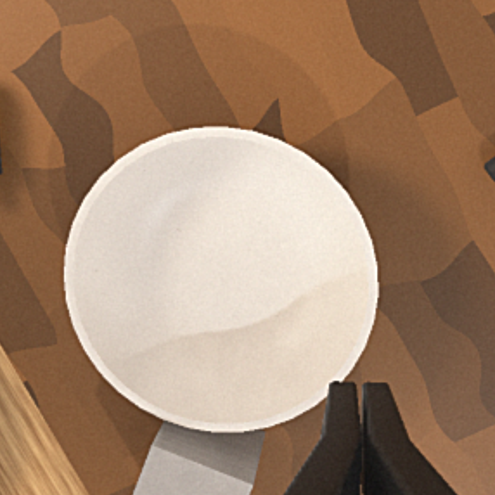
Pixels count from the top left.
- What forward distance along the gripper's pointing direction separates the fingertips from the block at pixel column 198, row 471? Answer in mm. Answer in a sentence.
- The remaining forward travel before the fingers are even with the block at pixel column 198, row 471 is 74 millimetres.
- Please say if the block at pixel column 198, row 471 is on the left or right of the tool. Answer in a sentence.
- To center on the block at pixel column 198, row 471, the arm must translate left.
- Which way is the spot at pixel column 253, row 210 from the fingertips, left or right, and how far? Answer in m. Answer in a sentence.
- Measured left/right from the fingertips, the spot at pixel column 253, row 210 sits 0.031 metres to the left.
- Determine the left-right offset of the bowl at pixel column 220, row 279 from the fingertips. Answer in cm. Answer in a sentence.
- I need to move sideways to line up with the bowl at pixel column 220, row 279, and the move is 4.3 centimetres to the left.
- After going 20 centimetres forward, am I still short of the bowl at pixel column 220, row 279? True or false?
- False.
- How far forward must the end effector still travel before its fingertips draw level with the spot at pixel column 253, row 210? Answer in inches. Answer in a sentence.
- Counting only the direction the gripper points, the spot at pixel column 253, row 210 is ahead of the jaw tips by 4.1 inches.
